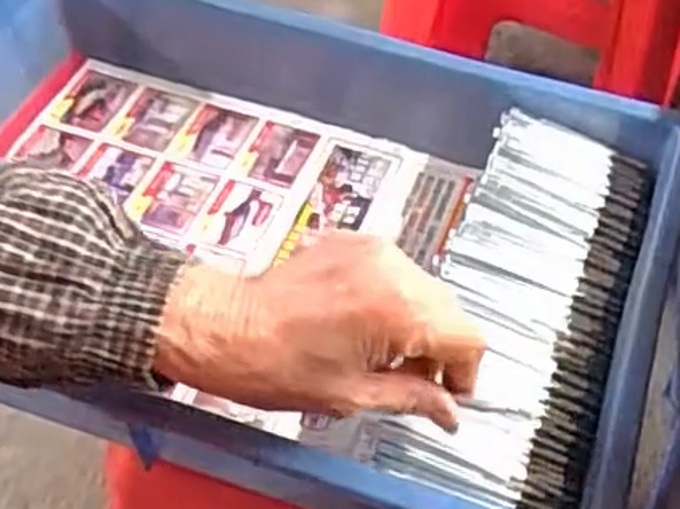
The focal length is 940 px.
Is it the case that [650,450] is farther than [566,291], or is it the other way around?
[650,450]

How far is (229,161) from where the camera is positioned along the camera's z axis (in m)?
0.612

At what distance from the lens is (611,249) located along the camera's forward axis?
509mm

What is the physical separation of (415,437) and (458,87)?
24.0 cm

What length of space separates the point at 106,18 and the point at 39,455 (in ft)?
1.745

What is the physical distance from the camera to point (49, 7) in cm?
64.0

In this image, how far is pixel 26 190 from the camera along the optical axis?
36.4 cm

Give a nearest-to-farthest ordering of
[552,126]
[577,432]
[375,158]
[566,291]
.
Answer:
[577,432] < [566,291] < [552,126] < [375,158]

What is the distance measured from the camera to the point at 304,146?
2.046 ft

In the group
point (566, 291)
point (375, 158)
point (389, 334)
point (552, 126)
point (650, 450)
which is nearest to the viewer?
point (389, 334)

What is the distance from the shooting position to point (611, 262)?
505 millimetres

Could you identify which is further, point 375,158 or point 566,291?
point 375,158

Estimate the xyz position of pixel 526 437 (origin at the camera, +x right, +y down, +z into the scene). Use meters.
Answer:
(0.087, 0.086, 0.431)

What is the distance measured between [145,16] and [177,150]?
87mm

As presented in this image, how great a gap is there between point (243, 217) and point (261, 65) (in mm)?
107

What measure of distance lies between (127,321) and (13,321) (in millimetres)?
40

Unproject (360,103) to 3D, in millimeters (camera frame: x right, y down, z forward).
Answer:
(14, -96, 610)

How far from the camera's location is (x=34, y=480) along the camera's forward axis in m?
0.980

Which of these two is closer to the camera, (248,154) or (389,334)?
(389,334)

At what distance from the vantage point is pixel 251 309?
1.162ft

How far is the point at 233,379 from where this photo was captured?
0.350m

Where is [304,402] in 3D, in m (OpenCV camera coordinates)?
(-0.013, 0.057, 0.360)

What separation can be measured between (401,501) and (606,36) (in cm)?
104.7
